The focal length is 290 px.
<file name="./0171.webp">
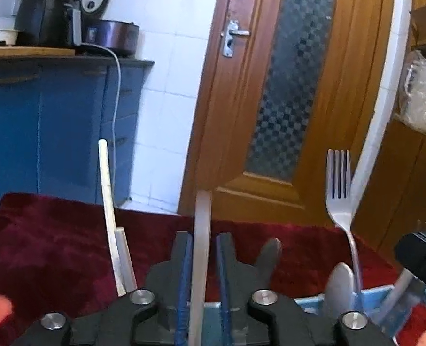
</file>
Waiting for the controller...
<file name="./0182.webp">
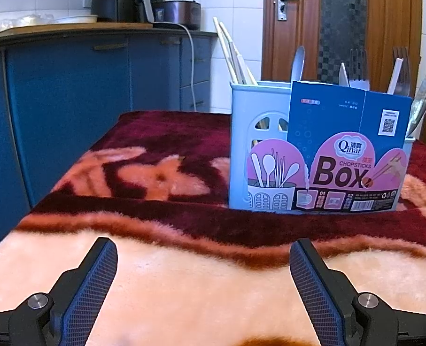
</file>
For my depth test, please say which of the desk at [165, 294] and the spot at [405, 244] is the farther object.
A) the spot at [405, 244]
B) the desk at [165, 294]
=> A)
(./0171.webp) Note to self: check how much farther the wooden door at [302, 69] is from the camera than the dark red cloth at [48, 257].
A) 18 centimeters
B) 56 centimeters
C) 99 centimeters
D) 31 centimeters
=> C)
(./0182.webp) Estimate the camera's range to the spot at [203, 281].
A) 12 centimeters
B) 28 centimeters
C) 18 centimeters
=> C)
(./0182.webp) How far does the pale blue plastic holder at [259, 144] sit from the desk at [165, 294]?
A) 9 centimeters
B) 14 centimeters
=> B)
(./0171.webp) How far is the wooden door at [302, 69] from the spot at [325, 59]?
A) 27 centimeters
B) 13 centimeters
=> B)
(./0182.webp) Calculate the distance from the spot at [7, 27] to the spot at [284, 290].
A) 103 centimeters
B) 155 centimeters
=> A)
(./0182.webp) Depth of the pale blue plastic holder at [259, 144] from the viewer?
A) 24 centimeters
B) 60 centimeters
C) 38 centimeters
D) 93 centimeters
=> A)
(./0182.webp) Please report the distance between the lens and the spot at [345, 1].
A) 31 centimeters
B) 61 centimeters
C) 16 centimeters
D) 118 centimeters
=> D)
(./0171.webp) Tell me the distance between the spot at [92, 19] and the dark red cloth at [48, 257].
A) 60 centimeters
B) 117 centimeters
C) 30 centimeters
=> B)
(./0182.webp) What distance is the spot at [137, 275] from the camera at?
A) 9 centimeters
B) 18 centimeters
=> B)
